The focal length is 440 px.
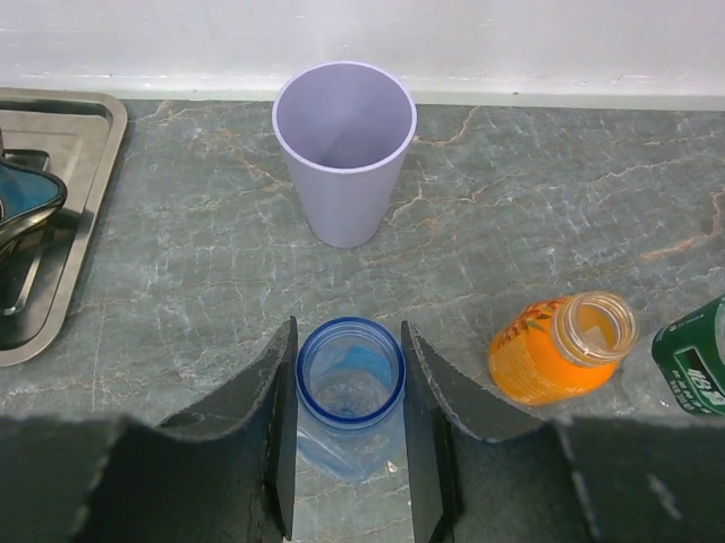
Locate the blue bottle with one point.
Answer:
(350,373)

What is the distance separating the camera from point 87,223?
0.37m

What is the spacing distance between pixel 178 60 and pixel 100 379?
303mm

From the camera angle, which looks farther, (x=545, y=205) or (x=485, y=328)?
(x=545, y=205)

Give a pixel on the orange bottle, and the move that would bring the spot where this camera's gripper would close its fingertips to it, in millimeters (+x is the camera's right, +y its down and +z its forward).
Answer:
(561,345), offset (115, 20, 99)

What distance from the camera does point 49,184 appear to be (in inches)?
13.60

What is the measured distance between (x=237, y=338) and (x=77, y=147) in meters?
0.24

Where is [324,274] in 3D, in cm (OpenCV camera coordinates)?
(-2.9, 0.2, 36.4)

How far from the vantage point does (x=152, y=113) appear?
0.42m

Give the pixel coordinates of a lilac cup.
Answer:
(343,147)

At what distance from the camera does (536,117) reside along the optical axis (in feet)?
1.44

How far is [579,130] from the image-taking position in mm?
433

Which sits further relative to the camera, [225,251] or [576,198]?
[576,198]

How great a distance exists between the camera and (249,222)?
0.38 meters

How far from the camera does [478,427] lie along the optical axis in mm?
68

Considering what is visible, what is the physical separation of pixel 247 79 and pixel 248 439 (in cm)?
44.5

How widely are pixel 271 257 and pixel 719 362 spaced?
306 mm

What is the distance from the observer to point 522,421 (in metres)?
0.07

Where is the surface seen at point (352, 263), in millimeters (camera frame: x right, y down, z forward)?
(-6, -8, 369)

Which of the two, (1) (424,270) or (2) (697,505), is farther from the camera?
(1) (424,270)
